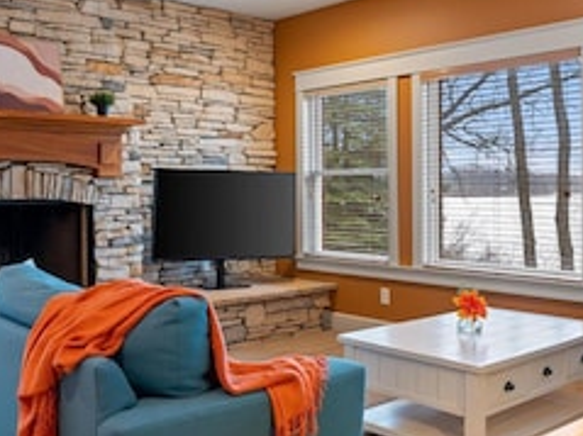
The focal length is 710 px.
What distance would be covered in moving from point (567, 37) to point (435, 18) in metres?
1.02

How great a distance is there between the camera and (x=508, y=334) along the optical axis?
3.55 metres

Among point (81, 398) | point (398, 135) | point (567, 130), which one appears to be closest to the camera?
point (81, 398)

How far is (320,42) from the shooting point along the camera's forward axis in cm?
589

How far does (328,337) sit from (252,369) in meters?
3.39

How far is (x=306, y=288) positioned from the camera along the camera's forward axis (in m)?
5.71

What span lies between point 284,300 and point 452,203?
4.92ft

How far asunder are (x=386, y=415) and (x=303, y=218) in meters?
2.80

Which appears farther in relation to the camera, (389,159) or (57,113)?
(389,159)

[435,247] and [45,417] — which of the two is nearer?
[45,417]

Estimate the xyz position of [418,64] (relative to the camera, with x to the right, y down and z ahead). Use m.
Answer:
(0.91, -1.12, 5.15)

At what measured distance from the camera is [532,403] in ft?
12.2

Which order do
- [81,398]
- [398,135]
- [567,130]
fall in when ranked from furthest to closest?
1. [398,135]
2. [567,130]
3. [81,398]

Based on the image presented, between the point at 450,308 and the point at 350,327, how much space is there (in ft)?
3.21

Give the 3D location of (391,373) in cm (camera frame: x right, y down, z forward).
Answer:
(45, 70, 328)

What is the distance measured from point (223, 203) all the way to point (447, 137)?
5.68ft

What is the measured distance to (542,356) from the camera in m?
3.29

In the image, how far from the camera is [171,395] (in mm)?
2026

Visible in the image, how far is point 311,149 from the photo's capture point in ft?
20.1

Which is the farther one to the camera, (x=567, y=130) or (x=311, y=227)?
(x=311, y=227)

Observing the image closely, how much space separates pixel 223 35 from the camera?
19.6ft

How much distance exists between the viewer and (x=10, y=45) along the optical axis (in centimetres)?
436

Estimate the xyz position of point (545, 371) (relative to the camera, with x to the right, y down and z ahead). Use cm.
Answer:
(116, 70, 335)
